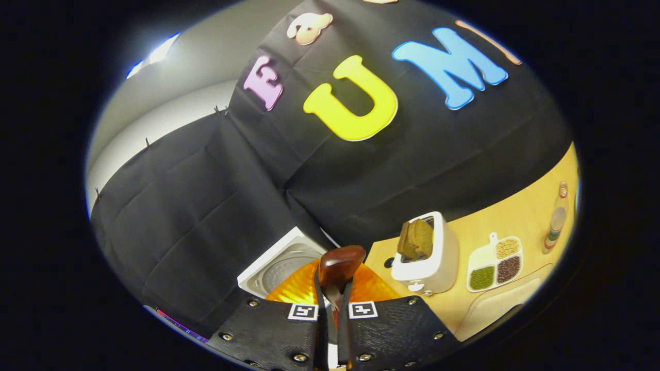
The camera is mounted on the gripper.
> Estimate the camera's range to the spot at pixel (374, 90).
approximately 0.428 meters
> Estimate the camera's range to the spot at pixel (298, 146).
approximately 0.711 meters
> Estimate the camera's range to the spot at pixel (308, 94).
approximately 0.543 meters
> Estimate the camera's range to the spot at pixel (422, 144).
approximately 0.459 meters
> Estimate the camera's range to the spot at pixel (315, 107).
approximately 0.557 meters
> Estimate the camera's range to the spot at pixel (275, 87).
approximately 0.590 meters
